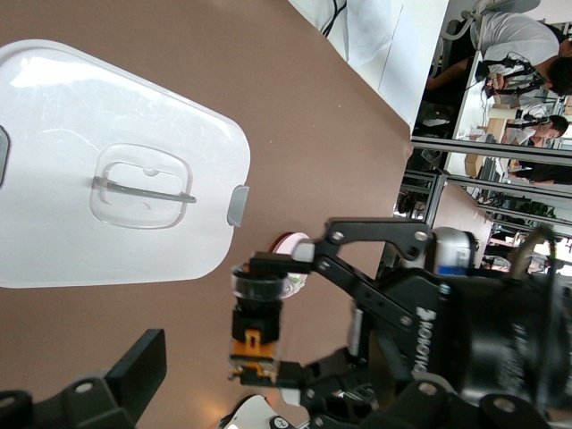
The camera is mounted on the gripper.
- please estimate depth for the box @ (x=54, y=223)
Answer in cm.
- 34.1 centimetres
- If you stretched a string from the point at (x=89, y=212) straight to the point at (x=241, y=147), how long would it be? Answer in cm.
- 22.4 centimetres
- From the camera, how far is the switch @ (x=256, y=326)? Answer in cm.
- 20.2 centimetres
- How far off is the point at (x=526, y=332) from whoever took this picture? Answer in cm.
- 16.4 centimetres
